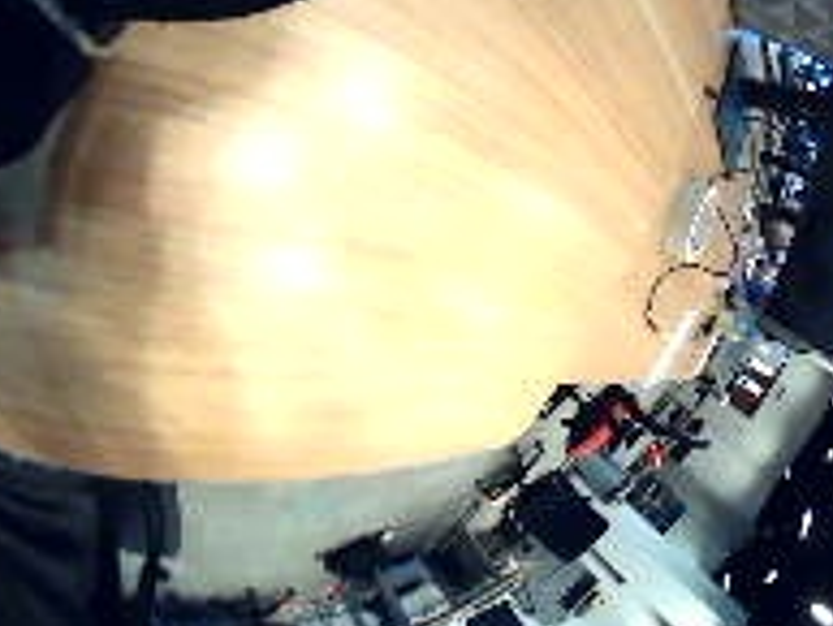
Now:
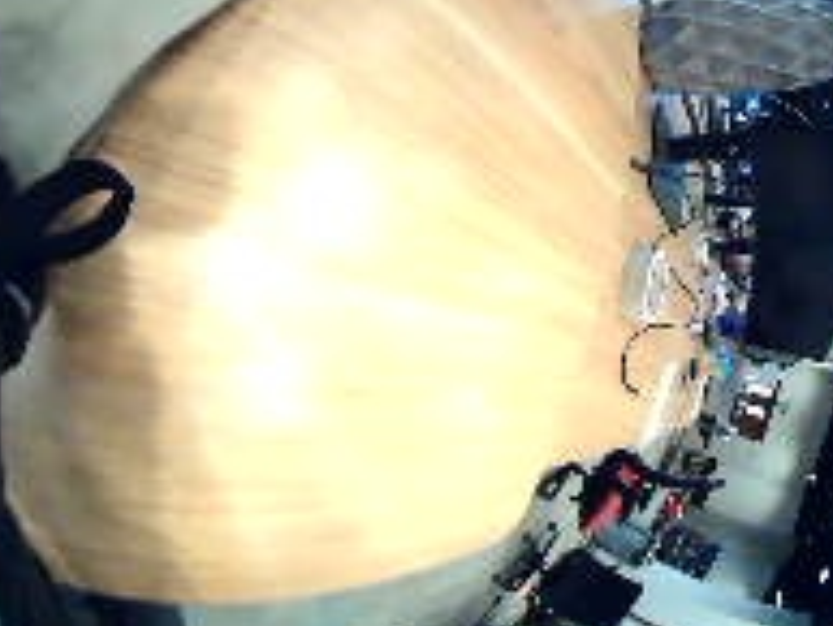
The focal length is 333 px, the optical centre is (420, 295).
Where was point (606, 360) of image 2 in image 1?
[636, 287]
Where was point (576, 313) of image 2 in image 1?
[631, 222]
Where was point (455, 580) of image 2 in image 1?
[443, 478]
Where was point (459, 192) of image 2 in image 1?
[538, 43]
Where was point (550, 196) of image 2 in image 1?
[630, 83]
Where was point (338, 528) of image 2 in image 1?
[346, 413]
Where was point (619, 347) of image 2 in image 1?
[651, 277]
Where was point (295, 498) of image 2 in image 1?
[302, 374]
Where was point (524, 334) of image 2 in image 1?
[578, 229]
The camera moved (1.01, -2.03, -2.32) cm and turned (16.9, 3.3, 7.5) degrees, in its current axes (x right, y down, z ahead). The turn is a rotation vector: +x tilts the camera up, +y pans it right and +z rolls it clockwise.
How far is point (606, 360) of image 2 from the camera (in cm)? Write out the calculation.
Same point in image 1: (636, 287)
Lens distortion: too large to triangulate
Depth by eye ≈ 43.8 cm
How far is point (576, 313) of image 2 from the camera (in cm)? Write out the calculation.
Same point in image 1: (631, 222)
Lens distortion: too large to triangulate
Depth by eye ≈ 25.3 cm
